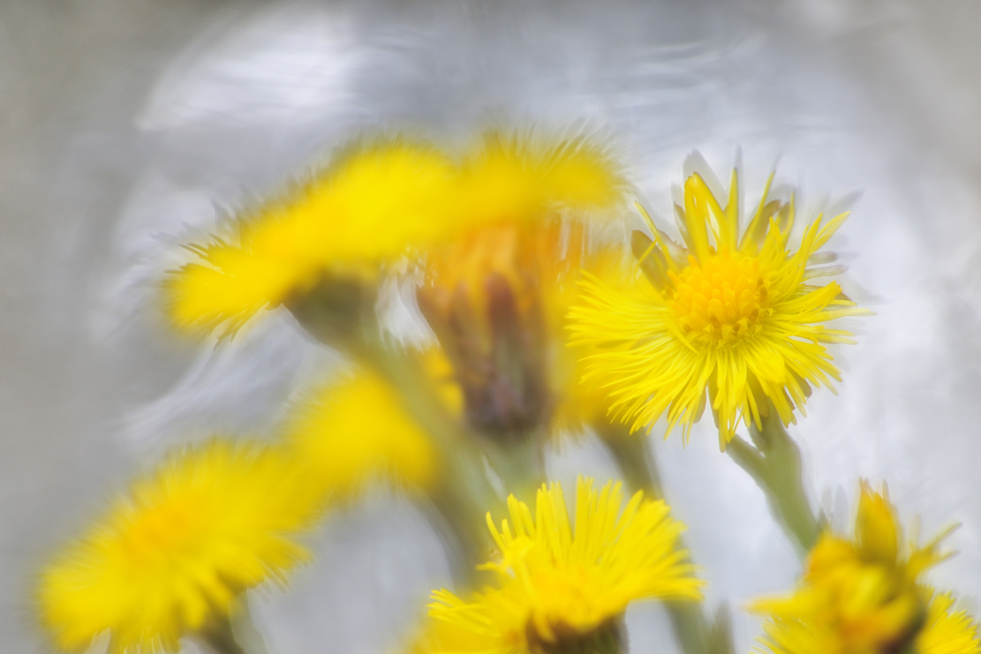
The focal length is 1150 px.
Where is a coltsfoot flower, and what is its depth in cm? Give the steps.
Position in the image: (514, 271)
Endpoints: (479, 430), (544, 141)
Apparent size = √((544 − 479)² + (430 − 141)²) = 296 px
Physical size ≈ 2.5 cm
Distance from the camera = focal length × physical size / apparent size = 1150 × 2.5 / 296 = 9.7 cm
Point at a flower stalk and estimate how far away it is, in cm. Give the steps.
Position in the image: (426, 412)
Endpoints: (335, 294), (487, 547)
Apparent size = √((487 − 335)² + (547 − 294)²) = 295 px
Physical size ≈ 2.6 cm
Distance from the camera = focal length × physical size / apparent size = 1150 × 2.6 / 295 = 10.1 cm
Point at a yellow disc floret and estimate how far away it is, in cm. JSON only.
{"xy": [720, 298], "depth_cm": 9.3}
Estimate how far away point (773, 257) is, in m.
0.093
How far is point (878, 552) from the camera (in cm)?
7.8
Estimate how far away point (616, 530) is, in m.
0.087
